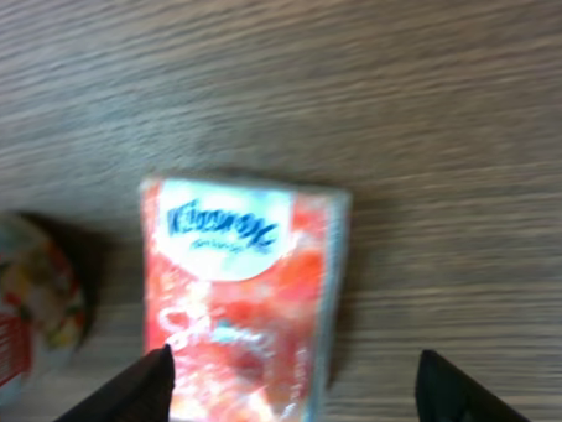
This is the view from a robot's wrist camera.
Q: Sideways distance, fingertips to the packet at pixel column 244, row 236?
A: Left by 13 millimeters.
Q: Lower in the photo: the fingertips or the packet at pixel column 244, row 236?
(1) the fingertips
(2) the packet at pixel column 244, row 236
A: 1
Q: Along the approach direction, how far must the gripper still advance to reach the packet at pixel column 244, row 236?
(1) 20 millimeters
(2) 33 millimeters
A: 1
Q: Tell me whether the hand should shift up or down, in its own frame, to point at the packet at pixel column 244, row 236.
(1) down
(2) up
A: 2
